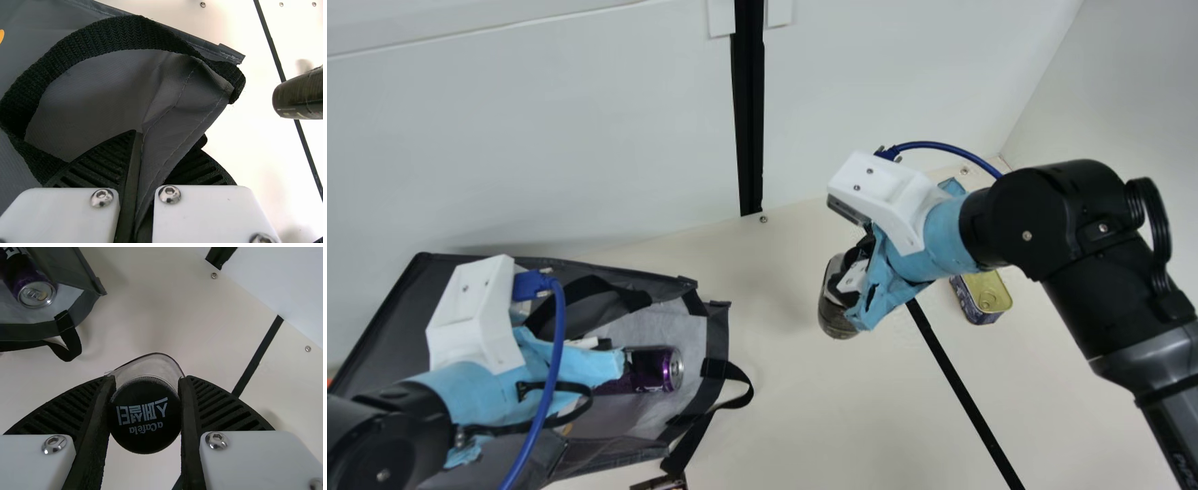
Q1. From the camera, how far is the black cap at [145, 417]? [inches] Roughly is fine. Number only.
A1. 4

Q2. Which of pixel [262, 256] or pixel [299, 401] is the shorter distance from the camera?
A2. pixel [262, 256]

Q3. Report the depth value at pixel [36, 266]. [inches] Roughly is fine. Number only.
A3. 11

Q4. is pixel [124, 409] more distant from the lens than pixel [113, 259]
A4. No

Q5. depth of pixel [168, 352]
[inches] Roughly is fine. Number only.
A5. 15

